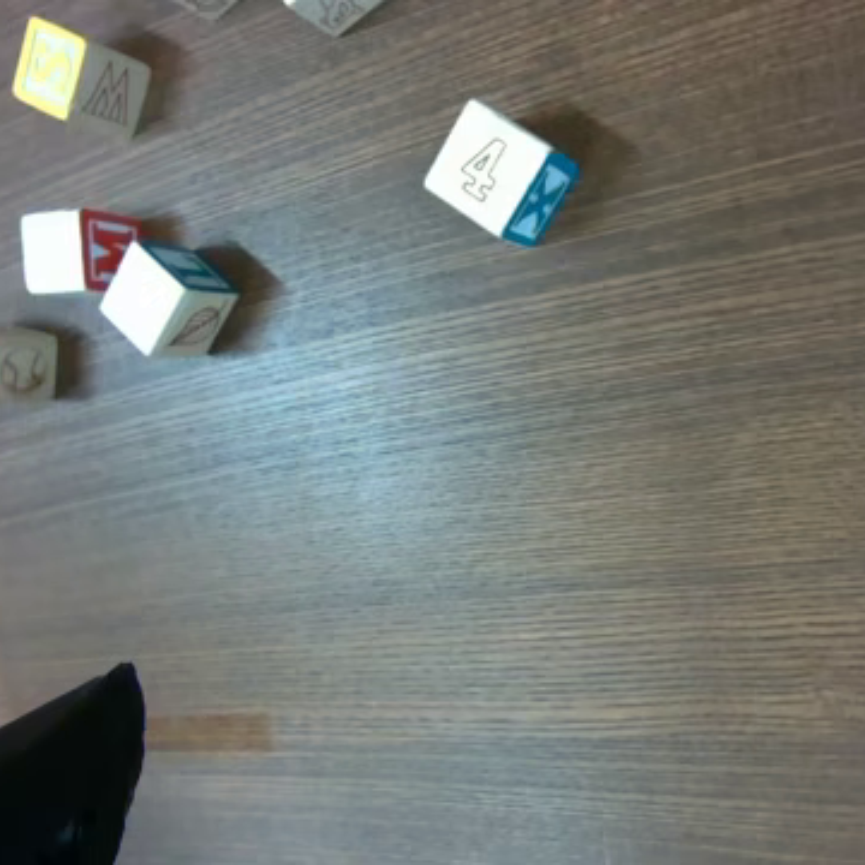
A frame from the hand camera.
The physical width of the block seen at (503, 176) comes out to 39 mm.
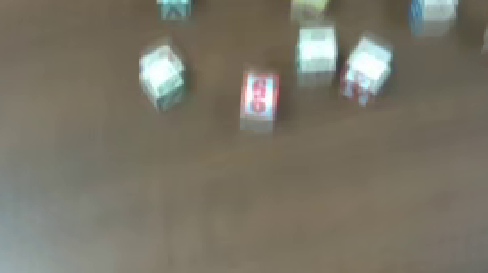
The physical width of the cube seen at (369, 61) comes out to 36 mm.
